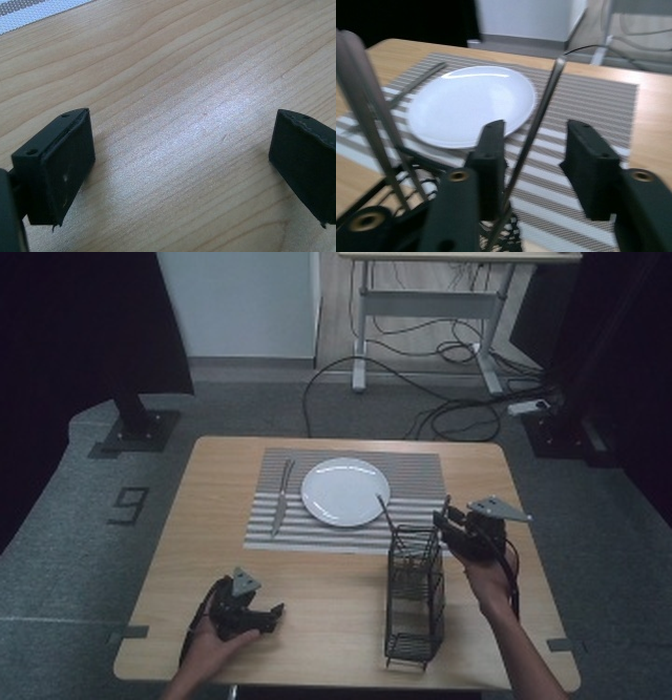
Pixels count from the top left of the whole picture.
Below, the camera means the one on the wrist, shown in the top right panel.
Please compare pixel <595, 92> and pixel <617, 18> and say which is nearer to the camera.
pixel <595, 92>
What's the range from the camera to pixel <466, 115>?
36.2 centimetres
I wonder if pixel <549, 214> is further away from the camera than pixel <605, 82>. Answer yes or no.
no
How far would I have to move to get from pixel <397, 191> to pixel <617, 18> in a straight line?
246.6 centimetres
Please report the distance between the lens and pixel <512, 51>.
186.5 centimetres
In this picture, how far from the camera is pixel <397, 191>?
14.0 centimetres
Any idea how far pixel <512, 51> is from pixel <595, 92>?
159.3 centimetres
